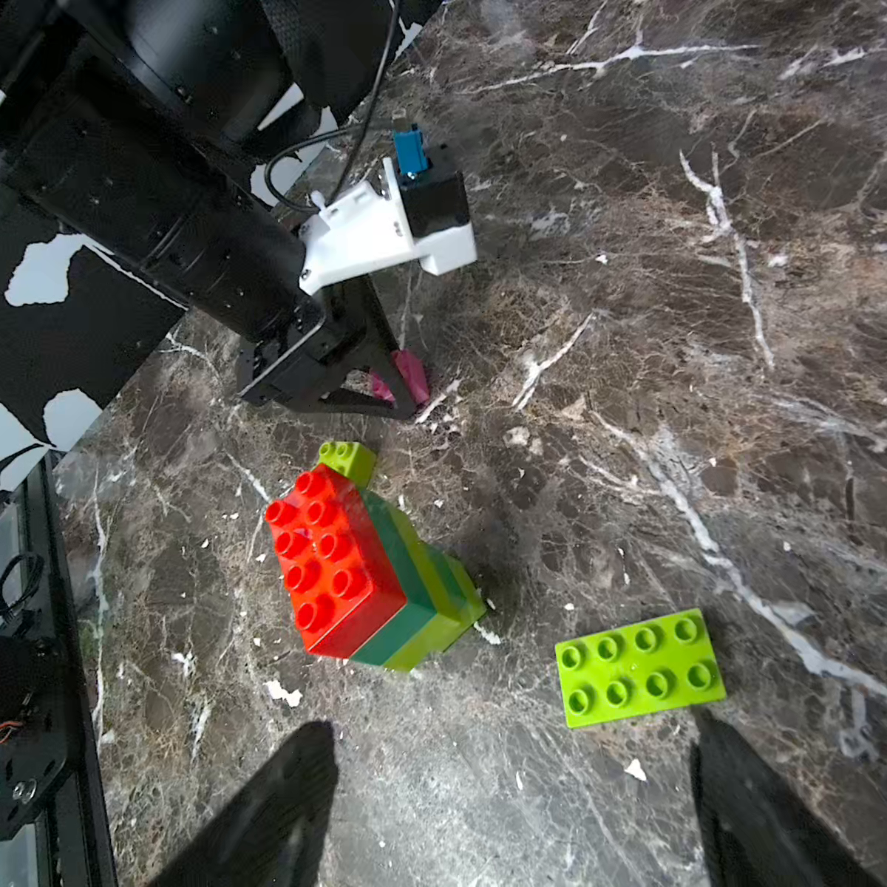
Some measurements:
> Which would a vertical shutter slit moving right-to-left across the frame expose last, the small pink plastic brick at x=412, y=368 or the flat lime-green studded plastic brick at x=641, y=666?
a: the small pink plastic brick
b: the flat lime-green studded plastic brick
a
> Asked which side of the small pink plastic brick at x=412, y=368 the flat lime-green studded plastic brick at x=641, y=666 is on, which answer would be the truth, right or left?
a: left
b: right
b
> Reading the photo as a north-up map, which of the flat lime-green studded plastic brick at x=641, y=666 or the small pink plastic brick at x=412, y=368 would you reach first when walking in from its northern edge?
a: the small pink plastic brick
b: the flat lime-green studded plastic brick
a
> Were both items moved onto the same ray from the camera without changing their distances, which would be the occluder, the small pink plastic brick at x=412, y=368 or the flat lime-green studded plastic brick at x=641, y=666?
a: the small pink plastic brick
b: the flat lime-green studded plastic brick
b
